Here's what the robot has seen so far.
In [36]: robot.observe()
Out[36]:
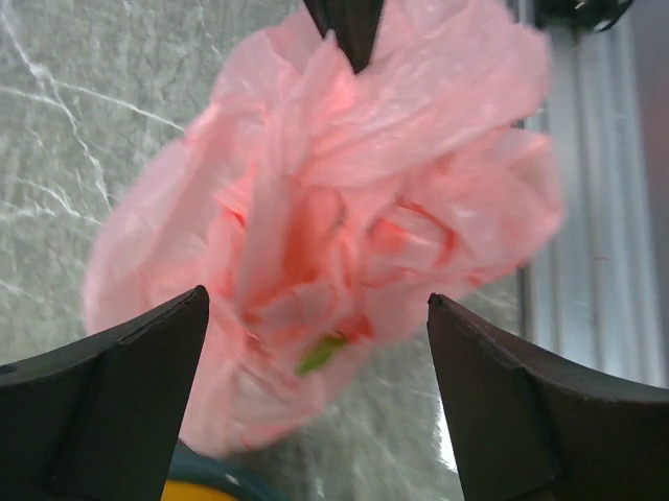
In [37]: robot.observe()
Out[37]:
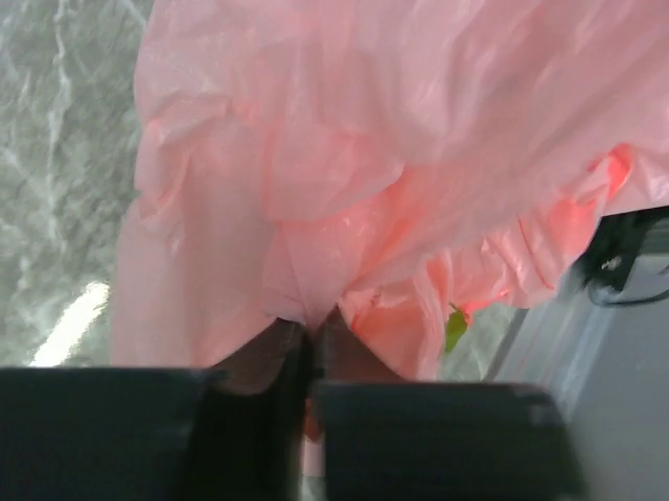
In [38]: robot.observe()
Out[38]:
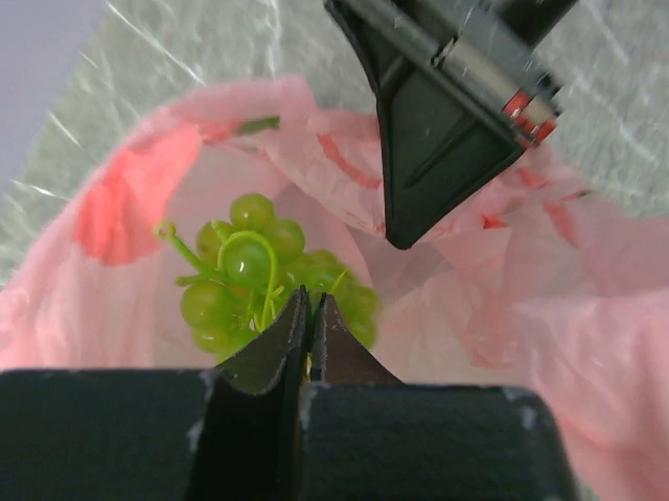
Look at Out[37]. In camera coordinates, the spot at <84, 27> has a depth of 9.5 in.
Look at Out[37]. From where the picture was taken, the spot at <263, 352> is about 3.5 in away.
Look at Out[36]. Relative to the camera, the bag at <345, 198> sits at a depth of 7.2 in.
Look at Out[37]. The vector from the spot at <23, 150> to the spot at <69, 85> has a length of 1.8 in.
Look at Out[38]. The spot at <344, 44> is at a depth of 17.3 in.
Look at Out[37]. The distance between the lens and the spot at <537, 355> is 13.9 in.
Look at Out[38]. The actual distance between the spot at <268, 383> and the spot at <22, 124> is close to 21.7 in.
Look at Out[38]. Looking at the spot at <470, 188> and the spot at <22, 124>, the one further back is the spot at <22, 124>.
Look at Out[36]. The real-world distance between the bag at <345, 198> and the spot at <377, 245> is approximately 1.1 in.
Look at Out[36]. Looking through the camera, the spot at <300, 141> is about 6.4 in away.
